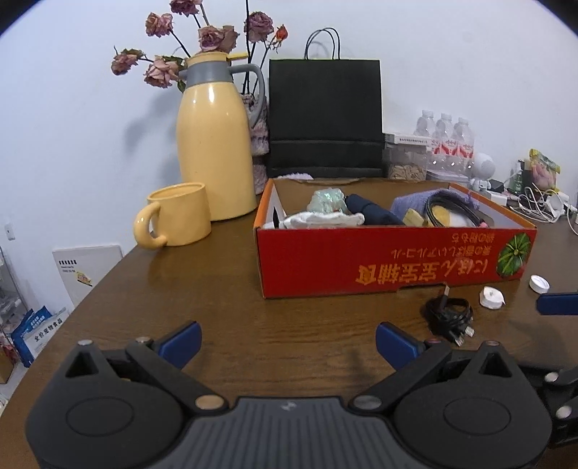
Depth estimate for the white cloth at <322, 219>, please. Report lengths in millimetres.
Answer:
289 millimetres
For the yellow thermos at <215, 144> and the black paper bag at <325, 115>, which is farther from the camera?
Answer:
the black paper bag
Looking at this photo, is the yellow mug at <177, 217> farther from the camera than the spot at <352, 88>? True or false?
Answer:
false
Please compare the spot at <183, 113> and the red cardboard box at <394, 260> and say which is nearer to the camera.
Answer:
the red cardboard box at <394, 260>
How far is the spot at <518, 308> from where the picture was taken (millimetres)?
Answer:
205 millimetres
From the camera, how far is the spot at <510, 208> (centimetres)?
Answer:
53.1 centimetres
